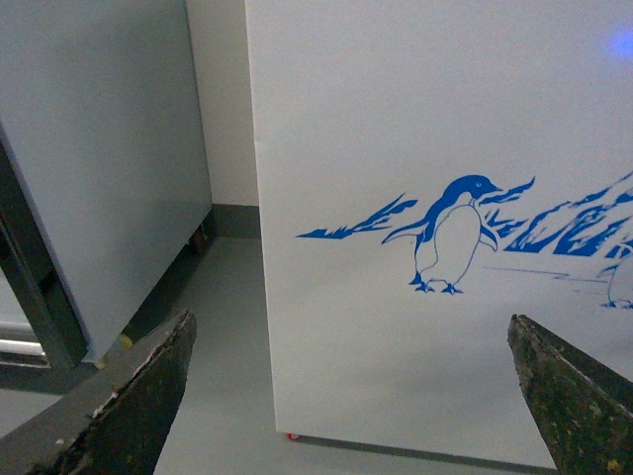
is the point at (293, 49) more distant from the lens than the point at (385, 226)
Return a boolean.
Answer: false
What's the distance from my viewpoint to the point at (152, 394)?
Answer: Its depth is about 0.078 m.
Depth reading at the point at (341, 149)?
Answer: Close to 0.324 m.
